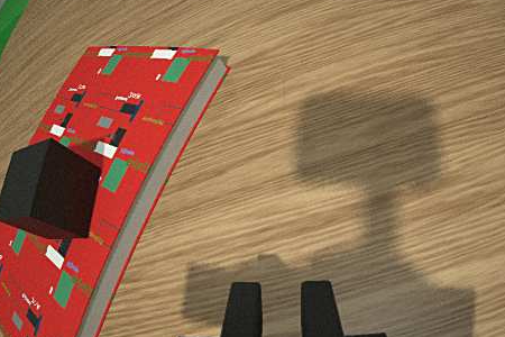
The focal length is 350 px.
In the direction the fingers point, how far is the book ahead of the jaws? About 69 mm, forward only.
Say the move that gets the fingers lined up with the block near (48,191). It needs 110 mm to the left and 31 mm up.
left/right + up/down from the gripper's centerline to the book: Move 75 mm to the left and 38 mm up.
